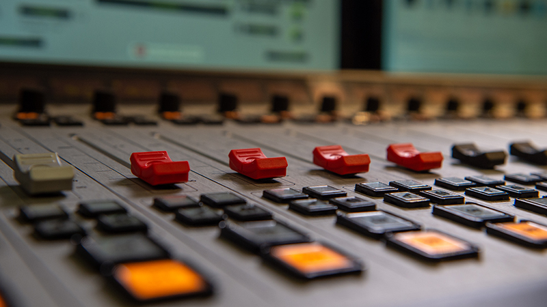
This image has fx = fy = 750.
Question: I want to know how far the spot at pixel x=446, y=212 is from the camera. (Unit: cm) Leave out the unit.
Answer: 20.2

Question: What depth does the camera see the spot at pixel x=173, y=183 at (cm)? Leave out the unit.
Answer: 22.2

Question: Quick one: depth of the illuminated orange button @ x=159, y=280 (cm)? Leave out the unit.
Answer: 15.0

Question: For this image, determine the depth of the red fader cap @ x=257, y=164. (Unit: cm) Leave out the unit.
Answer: 23.4

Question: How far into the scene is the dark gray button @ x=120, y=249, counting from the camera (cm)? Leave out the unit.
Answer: 16.0

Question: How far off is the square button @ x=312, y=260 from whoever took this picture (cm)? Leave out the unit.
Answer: 16.3

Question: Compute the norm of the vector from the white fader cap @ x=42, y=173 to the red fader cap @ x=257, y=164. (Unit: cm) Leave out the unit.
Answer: 6.6

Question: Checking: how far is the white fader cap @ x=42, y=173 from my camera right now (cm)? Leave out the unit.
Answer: 19.9

